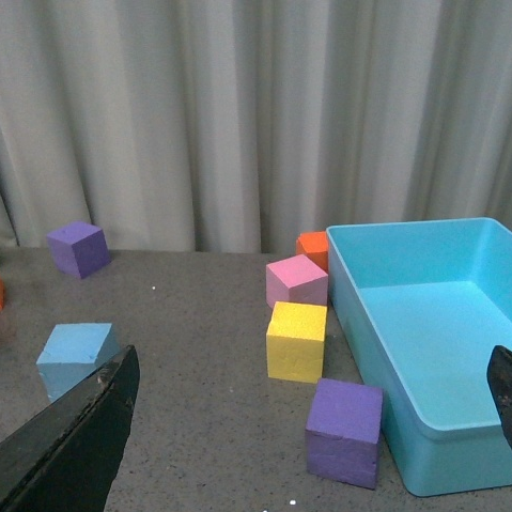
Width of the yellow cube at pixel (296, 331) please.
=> I'd put it at 59 mm.
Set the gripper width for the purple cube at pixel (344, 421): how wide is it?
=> roughly 59 mm
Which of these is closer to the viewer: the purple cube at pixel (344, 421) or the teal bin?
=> Should be the purple cube.
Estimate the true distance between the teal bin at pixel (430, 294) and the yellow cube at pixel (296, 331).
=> roughly 263 mm
